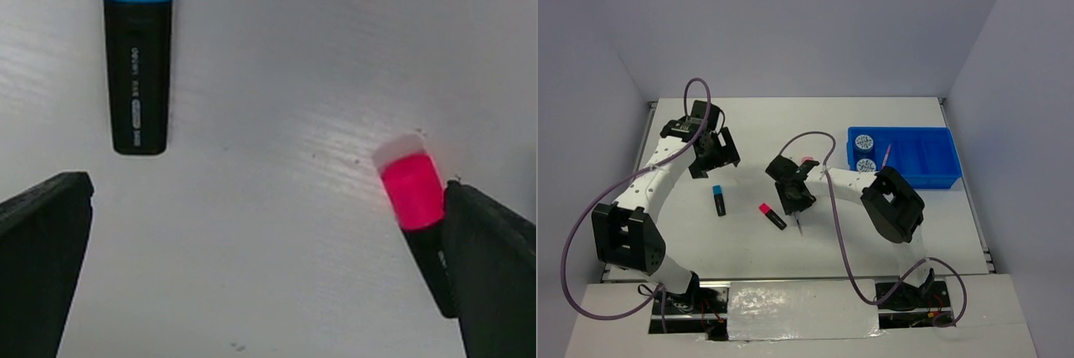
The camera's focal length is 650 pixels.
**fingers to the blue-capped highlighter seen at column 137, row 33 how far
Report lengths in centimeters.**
13.7

